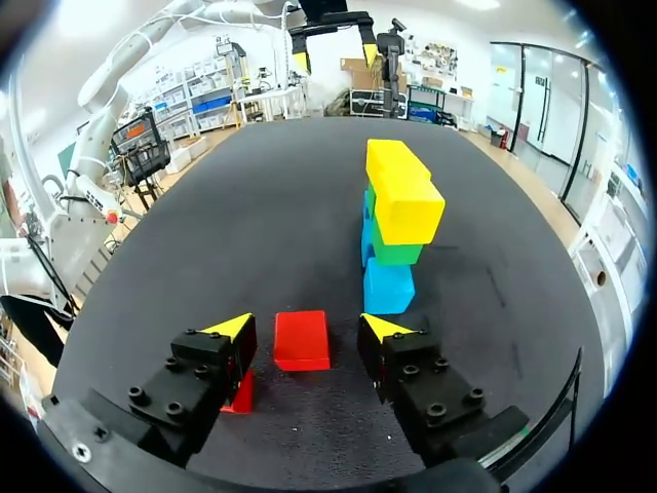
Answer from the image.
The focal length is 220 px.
**So how far away from us is the point at column 382, row 375 in this picture, in centimetres? Format: JSON**
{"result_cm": 7.4}

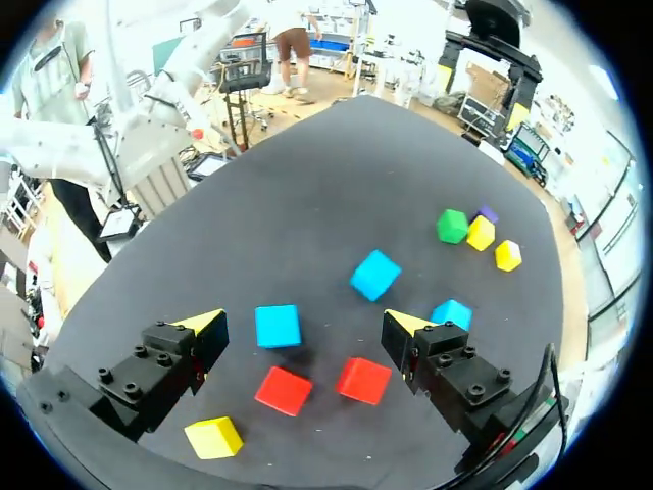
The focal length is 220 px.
**So how far away from us is the point at column 422, row 323 in this picture, in centimetres? Format: JSON**
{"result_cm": 7.8}

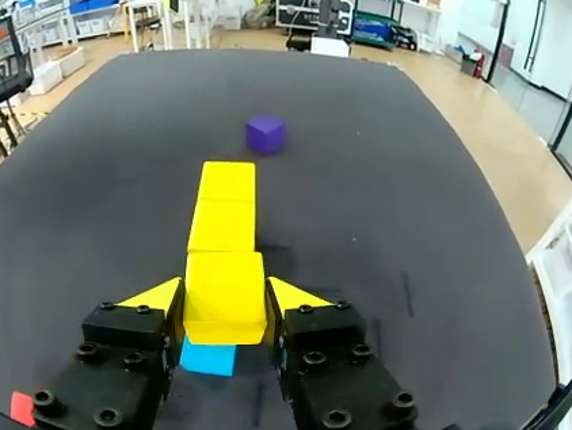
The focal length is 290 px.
**So how far away from us is the point at column 217, row 133 in this picture, in centimetres? Format: JSON**
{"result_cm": 32.6}

